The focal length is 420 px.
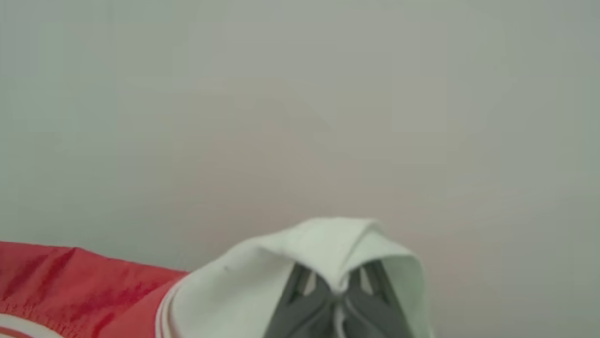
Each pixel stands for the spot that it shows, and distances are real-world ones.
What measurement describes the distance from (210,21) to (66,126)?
273mm

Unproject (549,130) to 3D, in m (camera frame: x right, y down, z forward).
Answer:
(0.191, -0.030, 0.311)

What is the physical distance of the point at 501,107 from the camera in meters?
0.321

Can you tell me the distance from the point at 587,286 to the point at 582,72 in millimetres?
187

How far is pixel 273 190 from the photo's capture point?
451 mm

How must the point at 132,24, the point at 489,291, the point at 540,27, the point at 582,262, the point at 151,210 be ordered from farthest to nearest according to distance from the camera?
the point at 151,210 > the point at 132,24 > the point at 489,291 > the point at 582,262 > the point at 540,27

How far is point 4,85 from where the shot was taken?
0.582m

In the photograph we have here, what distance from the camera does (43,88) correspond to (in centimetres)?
54.9

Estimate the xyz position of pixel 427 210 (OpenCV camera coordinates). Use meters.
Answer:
(0.119, 0.038, 0.381)

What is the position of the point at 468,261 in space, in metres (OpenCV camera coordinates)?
(0.161, 0.087, 0.381)

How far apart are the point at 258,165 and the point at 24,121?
0.362 meters

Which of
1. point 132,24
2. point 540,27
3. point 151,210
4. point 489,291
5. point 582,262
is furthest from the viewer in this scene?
point 151,210

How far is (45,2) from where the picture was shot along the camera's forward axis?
1.610 ft

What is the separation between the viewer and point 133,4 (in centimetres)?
43.9

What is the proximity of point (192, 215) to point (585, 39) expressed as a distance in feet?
1.419

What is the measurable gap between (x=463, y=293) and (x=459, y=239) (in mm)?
63

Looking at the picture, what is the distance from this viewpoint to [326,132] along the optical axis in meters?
0.397

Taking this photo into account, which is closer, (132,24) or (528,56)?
(528,56)

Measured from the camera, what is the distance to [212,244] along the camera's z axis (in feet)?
1.724

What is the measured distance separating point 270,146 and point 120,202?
0.262 metres

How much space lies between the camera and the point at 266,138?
0.429 meters

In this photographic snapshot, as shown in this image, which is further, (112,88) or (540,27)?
(112,88)

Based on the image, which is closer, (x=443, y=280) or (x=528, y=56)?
(x=528, y=56)
